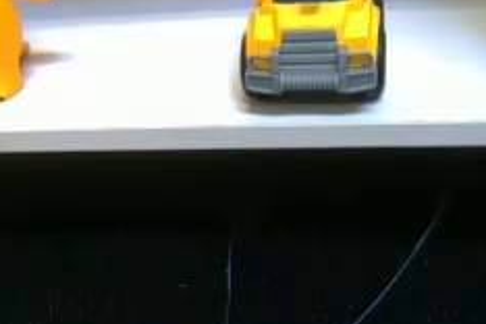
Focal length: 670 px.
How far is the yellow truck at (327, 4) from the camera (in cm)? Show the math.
True size ≈ 5.4 cm
Edge pixels: (256, 4), (381, 4)
Size in the image = 381 − 256 = 125 px
Distance from the camera = focal length × true size / size in the image = 670 × 5.4 / 125 = 28.9 cm
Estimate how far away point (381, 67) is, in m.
0.295
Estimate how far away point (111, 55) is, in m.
0.389
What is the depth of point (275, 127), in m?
0.301
